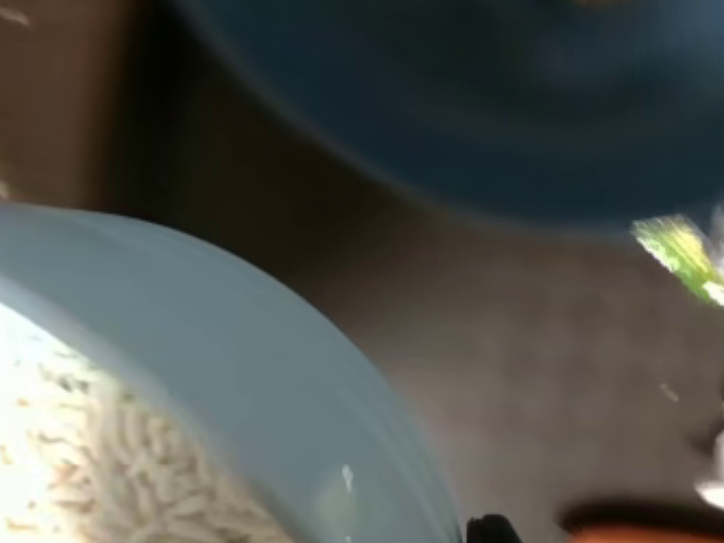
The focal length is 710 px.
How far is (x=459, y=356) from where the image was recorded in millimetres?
200

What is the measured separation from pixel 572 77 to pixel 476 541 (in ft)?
0.46

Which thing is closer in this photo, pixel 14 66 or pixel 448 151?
pixel 448 151

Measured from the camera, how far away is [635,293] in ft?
0.65

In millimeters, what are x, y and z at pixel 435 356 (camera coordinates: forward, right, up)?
(200, 21, -24)

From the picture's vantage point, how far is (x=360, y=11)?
0.18 m

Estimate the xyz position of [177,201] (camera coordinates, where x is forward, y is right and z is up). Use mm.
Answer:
(193, -47, 18)

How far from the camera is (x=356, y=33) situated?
180 millimetres

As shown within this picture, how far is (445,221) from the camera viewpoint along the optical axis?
19.5cm

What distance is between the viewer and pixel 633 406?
20.1cm

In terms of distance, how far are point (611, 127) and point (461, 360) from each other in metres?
0.08

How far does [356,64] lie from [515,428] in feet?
0.36

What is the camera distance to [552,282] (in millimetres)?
197

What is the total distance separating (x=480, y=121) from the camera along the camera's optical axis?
0.594ft

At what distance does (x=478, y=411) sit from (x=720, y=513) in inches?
3.35

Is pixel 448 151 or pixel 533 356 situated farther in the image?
pixel 533 356

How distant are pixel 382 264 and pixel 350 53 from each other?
5.6 centimetres

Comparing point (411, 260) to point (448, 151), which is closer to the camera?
point (448, 151)

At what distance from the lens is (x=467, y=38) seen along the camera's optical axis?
7.23 inches

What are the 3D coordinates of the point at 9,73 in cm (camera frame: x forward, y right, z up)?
(19.0, -8.7, 4.9)

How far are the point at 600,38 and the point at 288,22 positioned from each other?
8.1 cm
